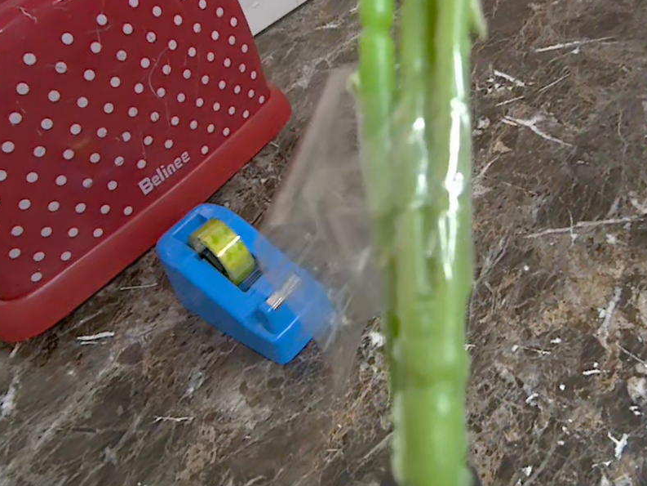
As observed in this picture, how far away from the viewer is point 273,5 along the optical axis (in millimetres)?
710

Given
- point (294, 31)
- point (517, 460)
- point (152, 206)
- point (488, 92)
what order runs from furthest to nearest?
point (294, 31) → point (488, 92) → point (152, 206) → point (517, 460)

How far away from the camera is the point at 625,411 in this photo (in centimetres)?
30.4

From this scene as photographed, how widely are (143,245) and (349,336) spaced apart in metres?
0.18

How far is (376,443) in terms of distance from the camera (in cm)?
33.3

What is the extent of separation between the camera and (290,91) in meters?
0.57

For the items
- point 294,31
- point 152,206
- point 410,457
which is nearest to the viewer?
point 410,457

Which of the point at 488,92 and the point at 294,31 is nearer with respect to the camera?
the point at 488,92

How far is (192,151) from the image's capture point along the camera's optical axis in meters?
0.45

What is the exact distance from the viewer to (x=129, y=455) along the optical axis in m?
0.37

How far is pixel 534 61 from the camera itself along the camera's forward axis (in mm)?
522

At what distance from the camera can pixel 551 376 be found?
1.076 feet

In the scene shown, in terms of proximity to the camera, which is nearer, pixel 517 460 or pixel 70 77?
pixel 517 460

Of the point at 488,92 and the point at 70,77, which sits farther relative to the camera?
the point at 488,92

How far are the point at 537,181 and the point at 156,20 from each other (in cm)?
30.6

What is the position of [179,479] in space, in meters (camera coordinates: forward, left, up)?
(0.353, 0.079, -0.126)

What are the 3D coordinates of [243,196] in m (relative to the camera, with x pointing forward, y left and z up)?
(0.490, 0.064, 0.039)

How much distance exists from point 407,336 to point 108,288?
1.412 ft

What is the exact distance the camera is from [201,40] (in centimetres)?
42.5

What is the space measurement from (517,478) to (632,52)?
0.42 meters

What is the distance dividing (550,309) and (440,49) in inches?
12.98

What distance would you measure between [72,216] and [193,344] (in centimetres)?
11.5

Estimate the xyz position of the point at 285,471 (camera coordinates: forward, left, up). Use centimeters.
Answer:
(33.8, 1.8, -12.1)
